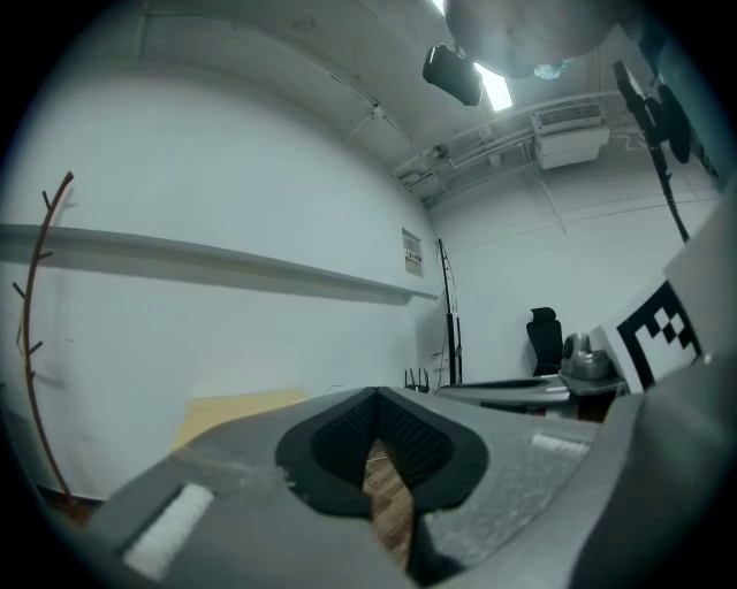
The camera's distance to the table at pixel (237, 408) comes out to 56cm.
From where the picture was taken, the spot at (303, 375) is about 101cm away.
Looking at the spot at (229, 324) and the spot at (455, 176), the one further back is the spot at (455, 176).
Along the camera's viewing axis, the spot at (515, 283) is 172cm out.
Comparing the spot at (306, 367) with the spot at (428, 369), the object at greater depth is the spot at (428, 369).
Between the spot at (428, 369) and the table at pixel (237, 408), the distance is 184cm.
